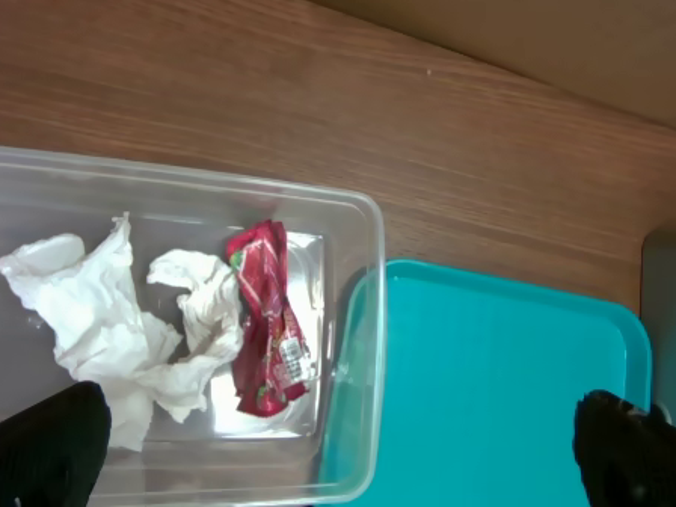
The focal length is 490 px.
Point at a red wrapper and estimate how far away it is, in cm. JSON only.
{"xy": [270, 365], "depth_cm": 34.3}
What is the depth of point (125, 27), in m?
0.39
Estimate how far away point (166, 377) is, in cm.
32.1
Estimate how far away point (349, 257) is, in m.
0.40
